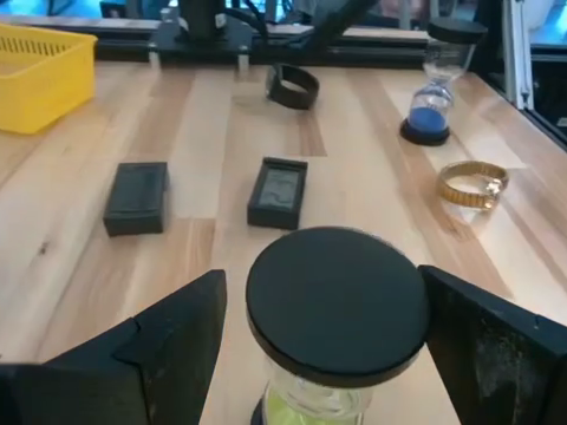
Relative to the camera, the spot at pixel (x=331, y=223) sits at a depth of 10.4 in.
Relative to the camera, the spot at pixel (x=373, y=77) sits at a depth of 18.8 in.
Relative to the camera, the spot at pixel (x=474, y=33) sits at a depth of 11.3 in.
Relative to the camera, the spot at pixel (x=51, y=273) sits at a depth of 8.7 in.
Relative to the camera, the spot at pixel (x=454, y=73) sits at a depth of 12.0 in.
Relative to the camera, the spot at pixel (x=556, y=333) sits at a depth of 2.6 in.
